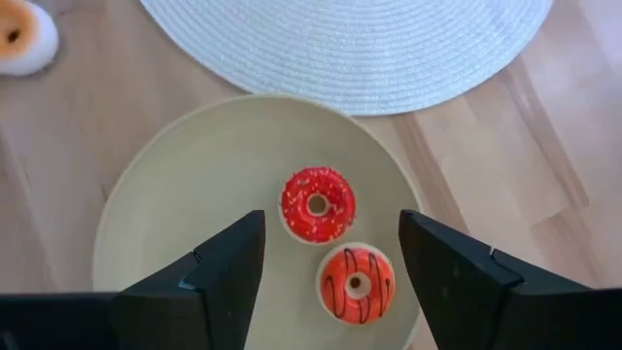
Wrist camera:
Q1. Which side of the frame, right or left, would you cut away to lose the orange-glazed donut located at column 355, row 280 while keeping the pale donut located at column 26, row 58?
A1. Right

Q2. To close the gap between the pale donut located at column 26, row 58 and the orange-glazed donut located at column 355, row 280 by moving only the pale donut located at column 26, row 58, which way should the arm slide it in the image, right or left?
A2. Right

Q3. With scissors working down from the picture's top, which of the pale donut located at column 26, row 58 or the red-glazed donut located at column 318, row 204 do they reach first?
A3. The pale donut

